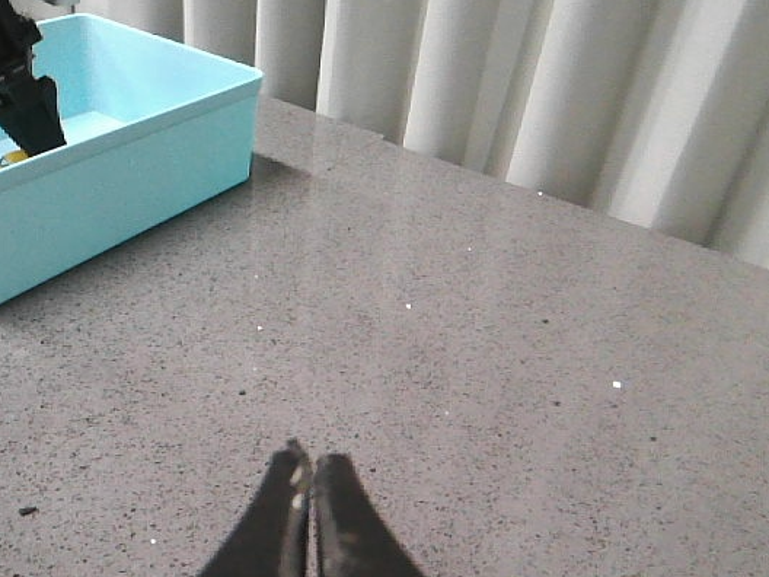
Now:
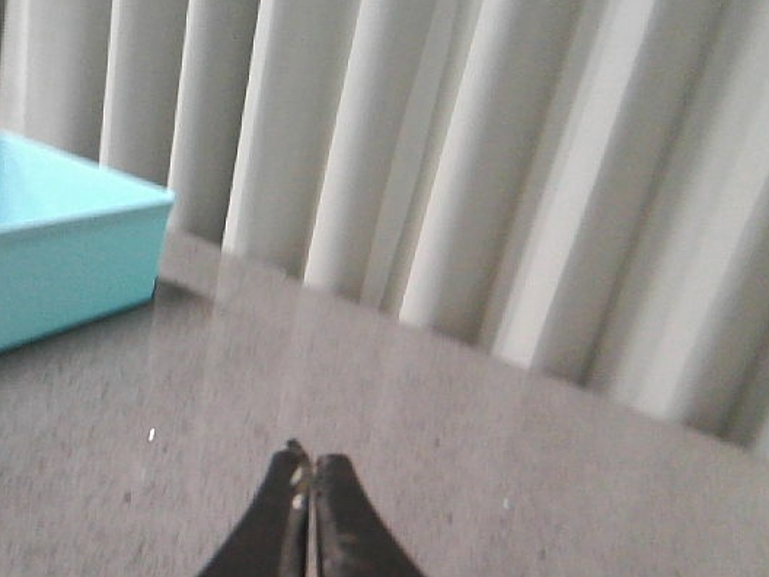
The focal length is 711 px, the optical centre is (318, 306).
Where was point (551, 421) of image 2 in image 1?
[670, 289]
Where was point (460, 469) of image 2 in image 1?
[569, 349]
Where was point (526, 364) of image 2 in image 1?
[647, 227]
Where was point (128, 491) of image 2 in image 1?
[243, 386]
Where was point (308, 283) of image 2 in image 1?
[407, 150]
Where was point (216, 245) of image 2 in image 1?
[309, 112]
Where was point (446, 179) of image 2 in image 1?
[558, 22]
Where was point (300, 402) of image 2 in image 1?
[402, 285]
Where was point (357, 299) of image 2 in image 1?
[460, 164]
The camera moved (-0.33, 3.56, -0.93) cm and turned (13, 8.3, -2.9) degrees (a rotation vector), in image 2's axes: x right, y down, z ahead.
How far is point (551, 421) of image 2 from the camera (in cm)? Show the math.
Match in image 1: (670, 289)
Lens distortion: small
With the camera's turn undone = (670, 289) rotated by (-13, -8.3, 2.9) degrees = (552, 464)
Parallax in y = 464 - 421 = 43 px
Pixels from centre = 464 - 306 = 158 px
Depth = (focal length * move down - pixels from centre * move ahead) / parallax = (711 * 3.56 - 158 * (-0.93)) / 43 = (2531.16 - (-146.94)) / 43 = 2678.1 / 43 = 62.3 cm
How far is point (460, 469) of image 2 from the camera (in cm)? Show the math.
Match in image 1: (569, 349)
Lens distortion: small
With the camera's turn undone = (569, 349) rotated by (-13, -8.3, 2.9) degrees = (459, 521)
Parallax in y = 521 - 469 = 52 px
Pixels from centre = 521 - 306 = 215 px
Depth = (focal length * move down - pixels from centre * move ahead) / parallax = (711 * 3.56 - 215 * (-0.93)) / 52 = (2531.16 - (-199.95)) / 52 = 2731.11 / 52 = 52.5 cm
